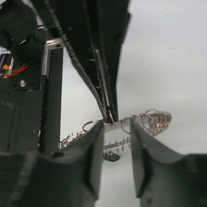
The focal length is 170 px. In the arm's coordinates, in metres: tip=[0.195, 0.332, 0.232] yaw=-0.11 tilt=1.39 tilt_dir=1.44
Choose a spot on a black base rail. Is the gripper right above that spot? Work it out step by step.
Black base rail: at (17, 112)
Spot straight below the gripper: (111, 164)
Gap right in the picture ~ -0.209 m
Gap up in the picture ~ 0.107 m
Picture right, in the arm's axes = (cos(yaw), sin(yaw)) = (cos(-0.11), sin(-0.11)) = (0.994, -0.110)
Picture up, in the arm's axes = (-sin(yaw), cos(yaw)) = (0.110, 0.994)
Move = gap right * picture right + gap up * picture up = -0.209 * (0.994, -0.110) + 0.107 * (0.110, 0.994) = (-0.196, 0.129) m
Target = tip + move = (0.195, 0.332) + (-0.196, 0.129) = (-0.001, 0.461) m
Length of the move = sqrt((-0.196)**2 + 0.129**2) = 0.235 m
Lined up (within 0.02 m)? 0.235 >= 0.02, so no
